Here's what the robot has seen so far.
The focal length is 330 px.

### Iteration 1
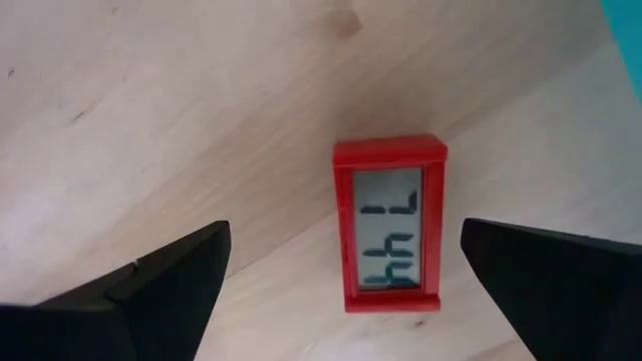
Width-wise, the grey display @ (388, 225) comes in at 0.9 in.

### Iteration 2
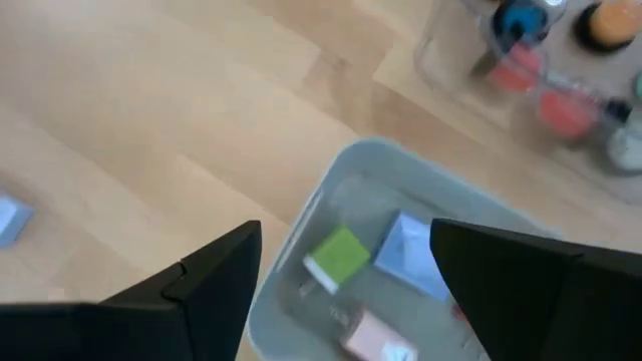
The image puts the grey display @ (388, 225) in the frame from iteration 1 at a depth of 4.4 in.
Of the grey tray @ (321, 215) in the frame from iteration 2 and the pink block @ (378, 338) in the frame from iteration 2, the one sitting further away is the grey tray.
